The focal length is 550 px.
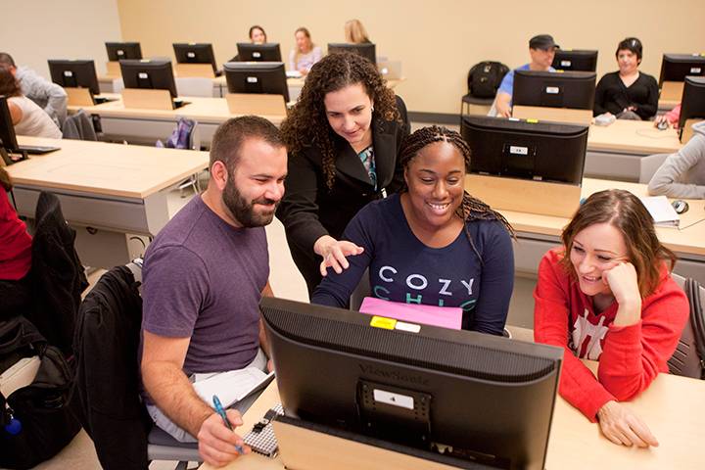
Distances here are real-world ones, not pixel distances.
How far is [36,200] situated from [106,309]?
1972mm

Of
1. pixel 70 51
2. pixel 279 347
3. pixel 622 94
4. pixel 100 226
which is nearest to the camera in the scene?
pixel 279 347

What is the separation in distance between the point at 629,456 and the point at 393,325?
0.65 meters

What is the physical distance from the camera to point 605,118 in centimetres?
378

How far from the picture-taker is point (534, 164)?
2158 millimetres

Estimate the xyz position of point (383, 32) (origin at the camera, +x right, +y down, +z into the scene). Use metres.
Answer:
(0.38, -2.50, 6.81)

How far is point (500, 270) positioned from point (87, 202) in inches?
87.0

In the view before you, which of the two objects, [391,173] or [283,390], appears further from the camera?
[391,173]

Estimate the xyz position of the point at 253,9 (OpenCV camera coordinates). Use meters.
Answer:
(-1.33, -3.02, 7.36)

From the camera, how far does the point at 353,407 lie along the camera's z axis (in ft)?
3.01

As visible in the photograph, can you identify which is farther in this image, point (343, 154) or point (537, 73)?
point (537, 73)

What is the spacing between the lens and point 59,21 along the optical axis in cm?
696

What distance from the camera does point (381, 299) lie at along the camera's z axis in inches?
59.5

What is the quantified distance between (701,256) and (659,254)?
0.92 m

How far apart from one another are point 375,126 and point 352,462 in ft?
3.77

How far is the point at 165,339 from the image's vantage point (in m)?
1.28

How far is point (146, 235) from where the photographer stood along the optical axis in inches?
111

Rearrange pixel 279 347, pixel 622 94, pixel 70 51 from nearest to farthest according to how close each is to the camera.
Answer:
pixel 279 347
pixel 622 94
pixel 70 51

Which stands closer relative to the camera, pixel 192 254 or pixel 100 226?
pixel 192 254

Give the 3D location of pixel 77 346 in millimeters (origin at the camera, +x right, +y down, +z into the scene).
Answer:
(-671, 272, 1345)

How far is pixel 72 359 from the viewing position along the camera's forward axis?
87.9 inches

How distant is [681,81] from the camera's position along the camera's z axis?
13.7 feet

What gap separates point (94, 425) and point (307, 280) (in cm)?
93
